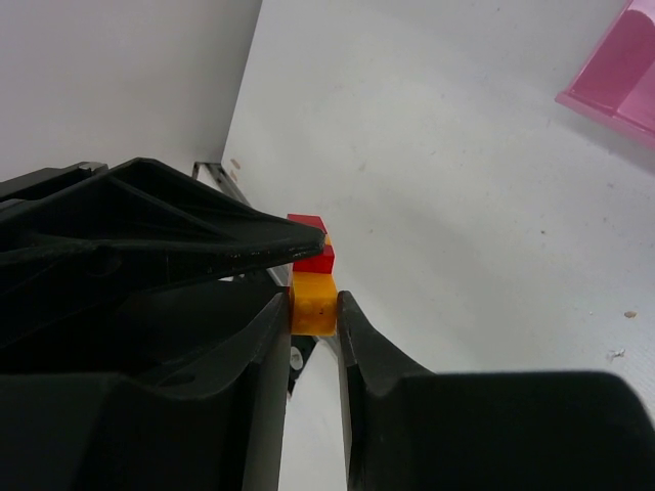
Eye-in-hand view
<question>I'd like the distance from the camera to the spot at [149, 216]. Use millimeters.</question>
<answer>The depth is 141 millimeters.</answer>
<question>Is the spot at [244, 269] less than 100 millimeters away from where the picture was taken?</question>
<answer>No</answer>
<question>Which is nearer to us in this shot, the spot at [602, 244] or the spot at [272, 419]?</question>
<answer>The spot at [272, 419] is the nearer one.</answer>
